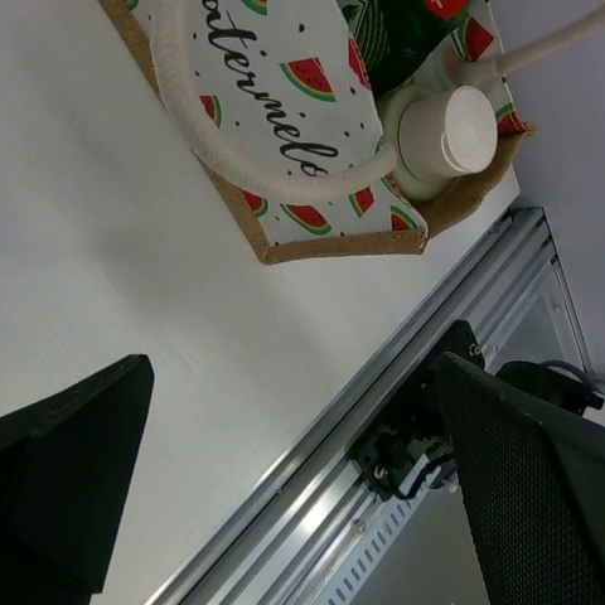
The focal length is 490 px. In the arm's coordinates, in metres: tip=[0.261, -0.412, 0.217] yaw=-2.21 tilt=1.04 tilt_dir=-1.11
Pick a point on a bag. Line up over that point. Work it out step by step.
Bag: pixel (261, 81)
Going straight down, the gripper lands at: (103, 336)
Offset right in the image ≈ 0.055 m
Offset up in the image ≈ 0.138 m
Image right, in the arm's axes = (cos(yaw), sin(yaw)) = (cos(-2.21), sin(-2.21)) = (-0.597, -0.803)
Image up, in the arm's axes = (-sin(yaw), cos(yaw)) = (0.803, -0.597)
Move = offset right × image right + offset up × image up = 0.055 × (-0.597, -0.803) + 0.138 × (0.803, -0.597) = (0.078, -0.127) m
Target = tip + move = (0.261, -0.412) + (0.078, -0.127) = (0.339, -0.539) m
Distance to move = √(0.078² + (-0.127)²) = 0.149 m
Lined up to begin with (within 0.02 m)? 0.149 ≥ 0.02, so no
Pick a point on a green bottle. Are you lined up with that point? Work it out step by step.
Green bottle: pixel (398, 32)
Going straight down, the gripper lands at: (103, 336)
Offset right in the image ≈ 0.120 m
Offset up in the image ≈ 0.169 m
Image right, in the arm's axes = (cos(yaw), sin(yaw)) = (cos(-2.21), sin(-2.21)) = (-0.597, -0.803)
Image up, in the arm's axes = (-sin(yaw), cos(yaw)) = (0.803, -0.597)
Move = offset right × image right + offset up × image up = 0.120 × (-0.597, -0.803) + 0.169 × (0.803, -0.597) = (0.064, -0.197) m
Target = tip + move = (0.261, -0.412) + (0.064, -0.197) = (0.325, -0.609) m
Distance to move = √(0.064² + (-0.197)²) = 0.207 m
Lined up (within 0.02 m)? 0.207 ≥ 0.02, so no
